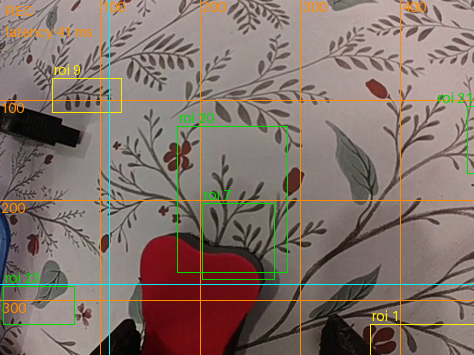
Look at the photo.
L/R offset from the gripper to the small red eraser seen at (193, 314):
0.5 inches to the left.
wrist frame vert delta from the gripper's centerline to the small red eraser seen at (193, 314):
0.4 inches up.
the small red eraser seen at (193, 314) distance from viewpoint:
3.5 inches.
